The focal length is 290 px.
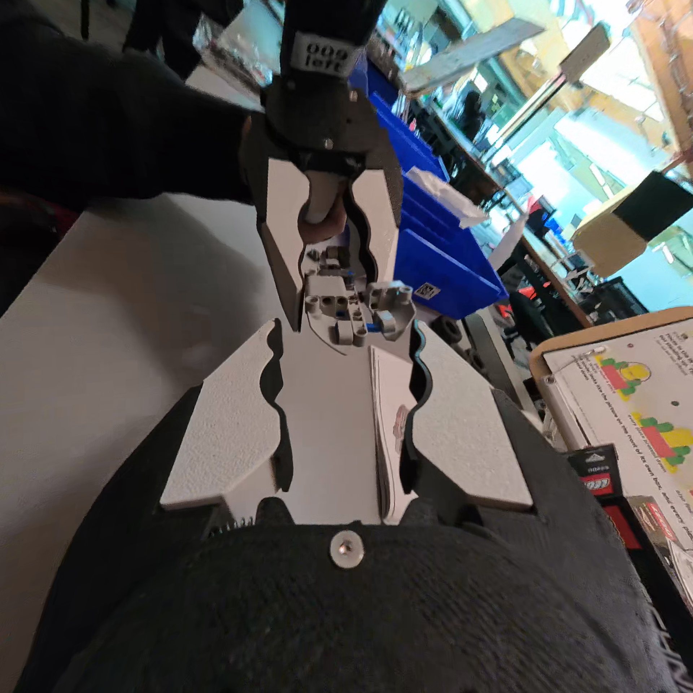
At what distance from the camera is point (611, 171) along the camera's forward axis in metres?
4.818

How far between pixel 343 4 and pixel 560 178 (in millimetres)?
6371

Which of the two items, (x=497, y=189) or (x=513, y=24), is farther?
(x=497, y=189)

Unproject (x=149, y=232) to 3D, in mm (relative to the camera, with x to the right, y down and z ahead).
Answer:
(-179, -104, 265)

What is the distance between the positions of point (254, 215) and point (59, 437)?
303 mm

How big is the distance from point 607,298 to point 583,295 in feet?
0.447

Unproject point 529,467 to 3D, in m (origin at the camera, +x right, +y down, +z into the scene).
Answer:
(0.042, 0.028, 0.067)

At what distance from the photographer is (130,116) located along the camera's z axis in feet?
0.662

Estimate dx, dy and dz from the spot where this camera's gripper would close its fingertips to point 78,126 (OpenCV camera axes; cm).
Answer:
(-18.4, -13.6, 4.6)

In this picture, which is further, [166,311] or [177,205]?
[177,205]

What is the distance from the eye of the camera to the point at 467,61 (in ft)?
3.285

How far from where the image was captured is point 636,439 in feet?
1.142

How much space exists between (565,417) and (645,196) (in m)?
1.826

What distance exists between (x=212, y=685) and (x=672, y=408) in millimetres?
515

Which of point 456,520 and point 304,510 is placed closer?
point 456,520

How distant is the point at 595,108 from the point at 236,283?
24.004ft

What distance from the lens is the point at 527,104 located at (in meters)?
3.852

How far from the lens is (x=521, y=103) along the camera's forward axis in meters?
4.552

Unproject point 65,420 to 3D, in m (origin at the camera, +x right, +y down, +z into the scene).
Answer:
(-0.161, 0.042, 0.166)

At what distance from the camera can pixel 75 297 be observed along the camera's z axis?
201 mm

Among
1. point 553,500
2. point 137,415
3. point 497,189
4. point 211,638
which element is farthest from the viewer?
point 497,189

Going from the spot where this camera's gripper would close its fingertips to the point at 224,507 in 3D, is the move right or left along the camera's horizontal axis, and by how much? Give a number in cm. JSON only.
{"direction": "left", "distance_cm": 2.6}

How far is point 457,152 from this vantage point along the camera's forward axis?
2942 mm

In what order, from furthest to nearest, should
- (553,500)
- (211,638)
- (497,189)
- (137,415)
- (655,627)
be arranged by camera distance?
(497,189) → (655,627) → (137,415) → (553,500) → (211,638)

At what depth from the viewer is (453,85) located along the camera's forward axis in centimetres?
405.7

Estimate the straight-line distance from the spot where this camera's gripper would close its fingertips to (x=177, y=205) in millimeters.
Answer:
265

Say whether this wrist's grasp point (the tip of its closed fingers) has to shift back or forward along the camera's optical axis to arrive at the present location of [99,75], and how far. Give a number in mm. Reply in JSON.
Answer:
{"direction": "forward", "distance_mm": 42}
